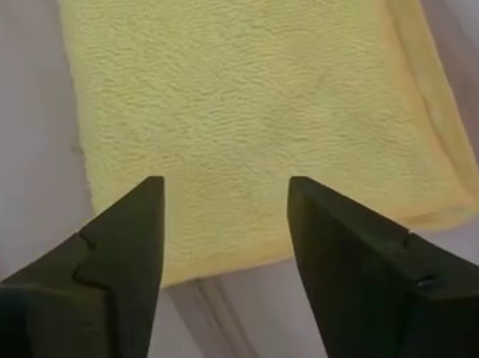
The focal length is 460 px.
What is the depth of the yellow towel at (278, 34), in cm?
20.1
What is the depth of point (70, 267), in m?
0.06
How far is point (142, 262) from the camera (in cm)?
7.6
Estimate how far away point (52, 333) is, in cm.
4.0
